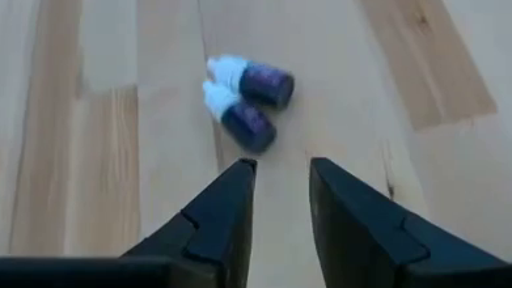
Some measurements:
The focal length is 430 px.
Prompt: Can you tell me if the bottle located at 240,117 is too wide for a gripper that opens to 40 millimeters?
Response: no

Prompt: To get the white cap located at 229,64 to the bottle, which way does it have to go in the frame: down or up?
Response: down

